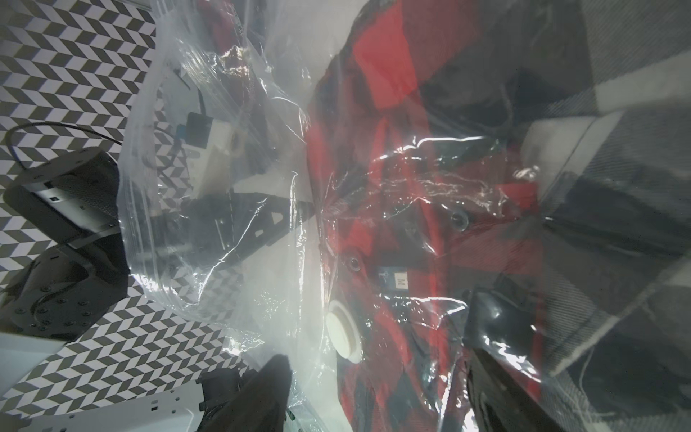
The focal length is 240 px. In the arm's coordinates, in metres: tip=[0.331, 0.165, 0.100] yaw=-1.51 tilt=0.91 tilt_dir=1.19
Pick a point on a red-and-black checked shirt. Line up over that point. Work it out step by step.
Red-and-black checked shirt: pixel (425, 200)
Where the gripper would land: (454, 305)
Offset right in the picture ≈ -0.013 m
Offset up in the picture ≈ 0.057 m
Picture right, in the arm's axes = (cos(yaw), sin(yaw)) = (cos(-1.51), sin(-1.51)) = (0.061, -0.998)
Picture up, in the arm's axes = (-sin(yaw), cos(yaw)) = (0.998, 0.061)
Move = offset right × picture right + offset up × picture up = -0.013 × (0.061, -0.998) + 0.057 × (0.998, 0.061) = (0.056, 0.016) m
Target = tip + move = (0.331, 0.165) + (0.056, 0.016) = (0.387, 0.181) m
Length of the move = √(0.056² + 0.016²) = 0.058 m
Lined up before moving (within 0.02 m)? 0.058 ≥ 0.02, so no
